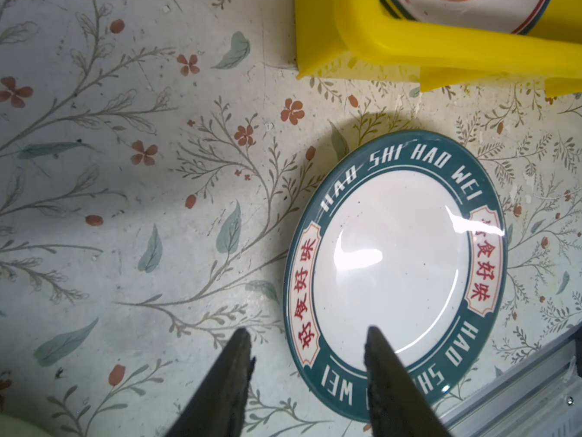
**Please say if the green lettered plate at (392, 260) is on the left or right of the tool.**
right

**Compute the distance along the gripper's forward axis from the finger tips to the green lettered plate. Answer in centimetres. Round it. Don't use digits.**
eleven centimetres

